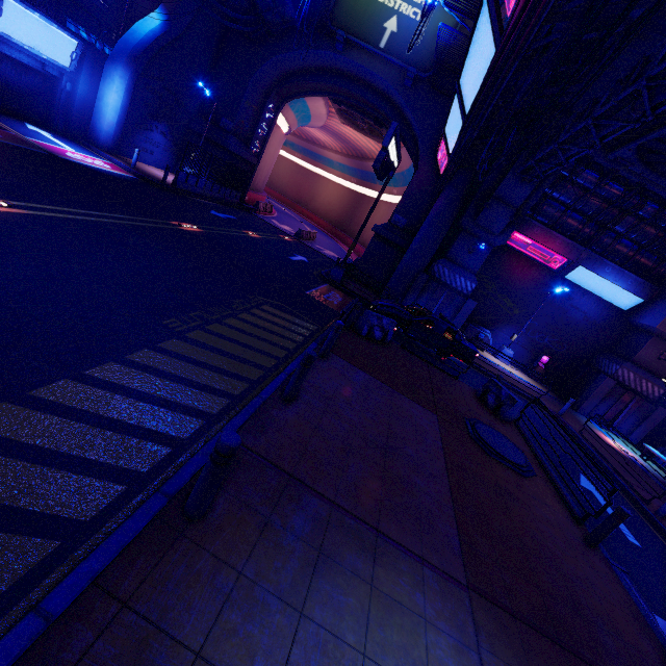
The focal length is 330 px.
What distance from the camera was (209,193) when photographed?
2338 centimetres

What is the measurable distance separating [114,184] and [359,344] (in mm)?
13046

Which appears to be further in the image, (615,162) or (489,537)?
(615,162)

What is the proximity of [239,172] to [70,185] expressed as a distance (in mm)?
17415

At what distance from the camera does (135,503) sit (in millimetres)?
3545

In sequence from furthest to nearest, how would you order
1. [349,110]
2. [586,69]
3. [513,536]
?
[349,110] → [586,69] → [513,536]

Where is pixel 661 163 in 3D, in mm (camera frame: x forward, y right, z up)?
(15062, 14851, 7649)

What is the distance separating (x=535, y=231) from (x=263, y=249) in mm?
17231

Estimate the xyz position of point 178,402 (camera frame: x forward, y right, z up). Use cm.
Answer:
(513, -238, -107)

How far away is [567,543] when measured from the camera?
6.72 meters

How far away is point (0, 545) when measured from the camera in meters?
2.74

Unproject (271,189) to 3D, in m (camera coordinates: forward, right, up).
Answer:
(64.94, -12.07, 27.90)

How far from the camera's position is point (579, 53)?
12258 millimetres

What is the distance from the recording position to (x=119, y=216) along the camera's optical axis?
11234 millimetres

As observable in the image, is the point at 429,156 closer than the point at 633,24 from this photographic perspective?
No

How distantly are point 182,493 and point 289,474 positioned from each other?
148 centimetres

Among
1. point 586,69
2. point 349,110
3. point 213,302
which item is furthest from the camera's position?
point 349,110

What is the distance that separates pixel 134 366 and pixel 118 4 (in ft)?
99.1

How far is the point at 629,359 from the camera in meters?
20.5

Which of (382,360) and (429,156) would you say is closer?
(382,360)

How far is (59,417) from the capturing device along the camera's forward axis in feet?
13.0

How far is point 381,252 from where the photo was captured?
2345 centimetres

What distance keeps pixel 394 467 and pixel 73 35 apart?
24.5 m
